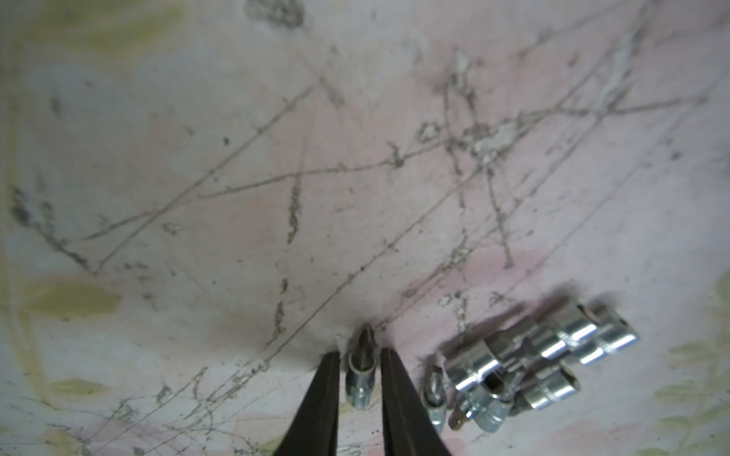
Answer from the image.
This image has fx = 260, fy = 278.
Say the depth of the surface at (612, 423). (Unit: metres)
0.129

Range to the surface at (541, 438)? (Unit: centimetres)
13.5

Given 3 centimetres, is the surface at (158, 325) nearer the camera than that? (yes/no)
no

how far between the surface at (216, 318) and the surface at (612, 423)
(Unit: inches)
7.5

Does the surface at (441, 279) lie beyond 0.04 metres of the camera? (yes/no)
yes

